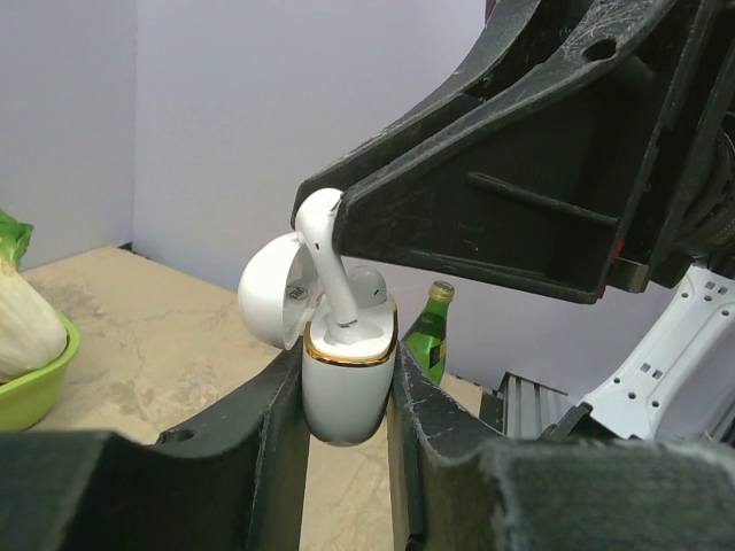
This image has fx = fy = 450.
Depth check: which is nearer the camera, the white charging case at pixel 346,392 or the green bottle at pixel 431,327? the white charging case
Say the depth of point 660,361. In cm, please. 40 centimeters
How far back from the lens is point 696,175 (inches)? 5 inches
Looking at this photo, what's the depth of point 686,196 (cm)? 13 centimeters
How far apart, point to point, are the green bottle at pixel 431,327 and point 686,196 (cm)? 41 centimeters
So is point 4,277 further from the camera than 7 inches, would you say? yes
